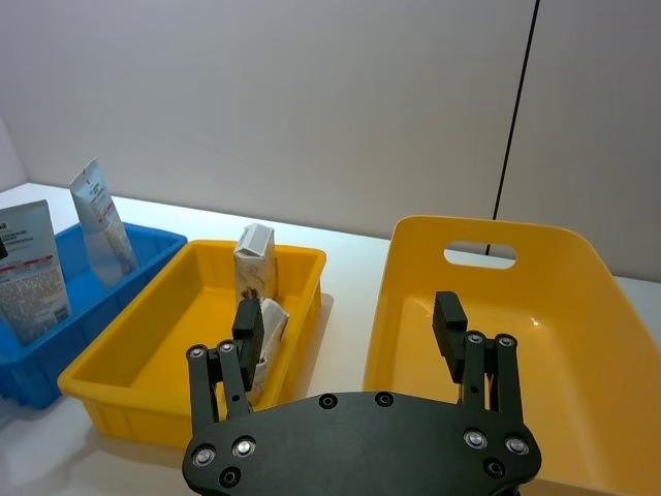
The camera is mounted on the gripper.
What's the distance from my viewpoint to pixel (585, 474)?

roughly 0.336 m

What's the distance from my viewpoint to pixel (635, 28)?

roughly 0.428 m

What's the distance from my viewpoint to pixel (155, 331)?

roughly 0.451 m

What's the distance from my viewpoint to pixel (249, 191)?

roughly 0.712 m

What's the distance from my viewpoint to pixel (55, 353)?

roughly 0.383 m

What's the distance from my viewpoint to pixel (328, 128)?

roughly 0.604 m

